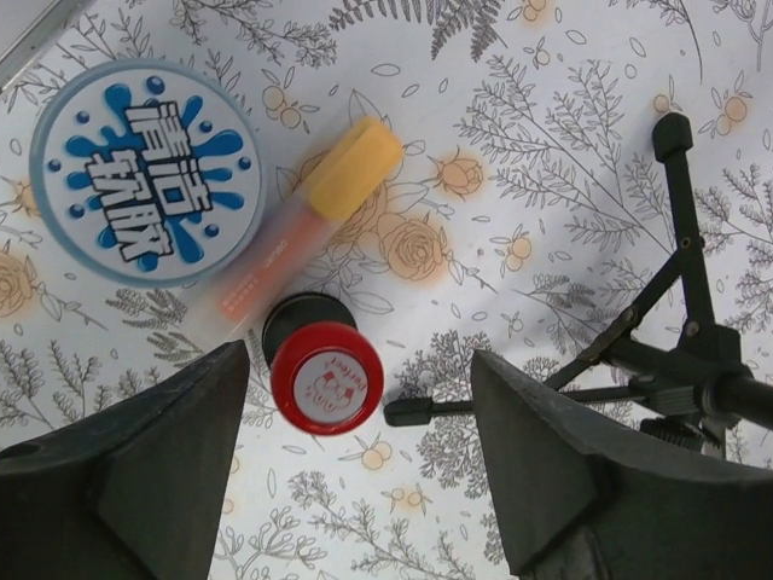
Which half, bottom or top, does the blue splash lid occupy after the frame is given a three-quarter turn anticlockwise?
top
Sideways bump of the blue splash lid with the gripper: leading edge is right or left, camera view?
left
